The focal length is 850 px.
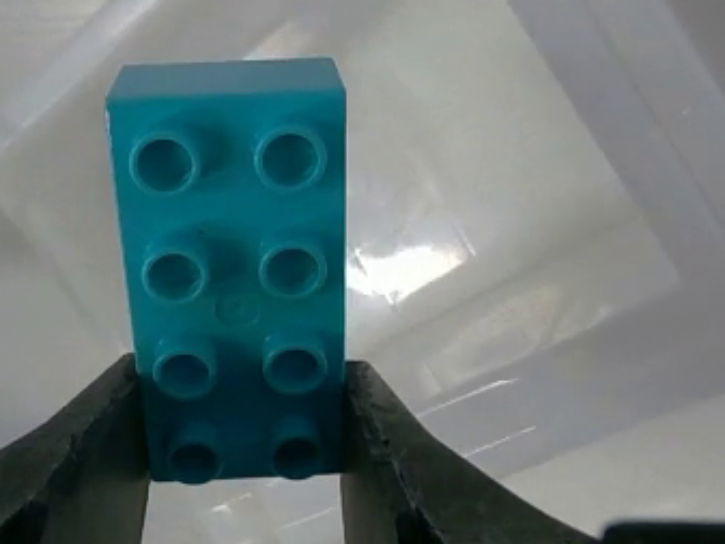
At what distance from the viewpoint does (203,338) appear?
12.3 centimetres

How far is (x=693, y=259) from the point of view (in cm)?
15.0

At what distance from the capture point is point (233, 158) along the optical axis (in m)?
0.112

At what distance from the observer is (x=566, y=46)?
0.148 metres

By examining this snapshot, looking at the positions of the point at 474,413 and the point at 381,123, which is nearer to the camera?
the point at 474,413

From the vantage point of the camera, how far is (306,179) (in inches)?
4.41

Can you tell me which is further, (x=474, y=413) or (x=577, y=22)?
(x=474, y=413)

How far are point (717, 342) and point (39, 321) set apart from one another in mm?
242

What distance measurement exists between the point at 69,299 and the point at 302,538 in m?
0.147

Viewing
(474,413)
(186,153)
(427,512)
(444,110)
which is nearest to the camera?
(427,512)

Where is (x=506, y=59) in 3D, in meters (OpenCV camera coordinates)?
(0.037, -0.056, 0.226)

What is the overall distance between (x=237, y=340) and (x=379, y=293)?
13.7 centimetres

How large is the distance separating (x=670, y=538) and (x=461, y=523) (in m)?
0.046

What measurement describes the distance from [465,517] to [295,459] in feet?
0.187

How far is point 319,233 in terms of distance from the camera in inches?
4.67

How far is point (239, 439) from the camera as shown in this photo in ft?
0.431

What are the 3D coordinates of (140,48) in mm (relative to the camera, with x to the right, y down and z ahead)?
(-49, -49, 183)

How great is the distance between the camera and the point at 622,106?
0.484 ft

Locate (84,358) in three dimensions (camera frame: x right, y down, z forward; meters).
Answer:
(-0.104, 0.032, 0.307)

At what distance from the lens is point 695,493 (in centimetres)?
24.2

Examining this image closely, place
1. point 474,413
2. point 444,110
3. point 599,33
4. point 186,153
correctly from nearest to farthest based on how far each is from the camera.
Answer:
point 186,153, point 599,33, point 474,413, point 444,110

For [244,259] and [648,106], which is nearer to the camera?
[244,259]

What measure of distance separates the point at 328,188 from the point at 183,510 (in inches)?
9.04
